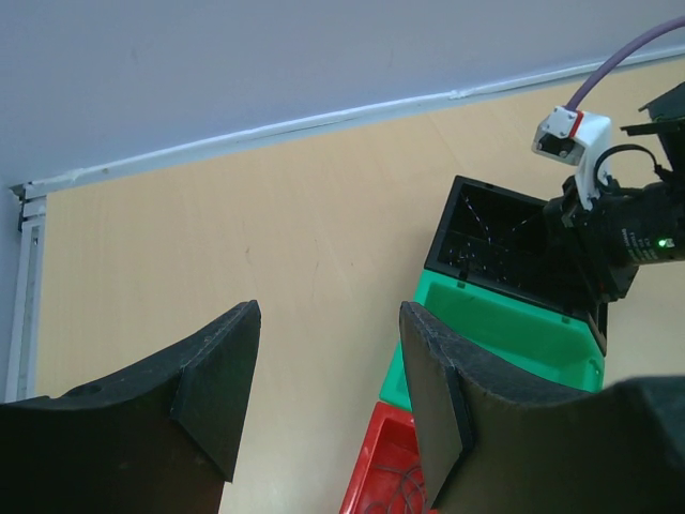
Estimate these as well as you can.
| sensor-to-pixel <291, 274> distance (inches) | 17.8 |
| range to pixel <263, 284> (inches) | 17.6 |
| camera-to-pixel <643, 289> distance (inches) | 17.6 |
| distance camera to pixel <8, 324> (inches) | 17.0 |
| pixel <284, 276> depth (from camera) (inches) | 17.8 |
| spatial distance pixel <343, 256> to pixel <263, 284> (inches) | 3.6 |
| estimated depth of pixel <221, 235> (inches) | 18.9 |
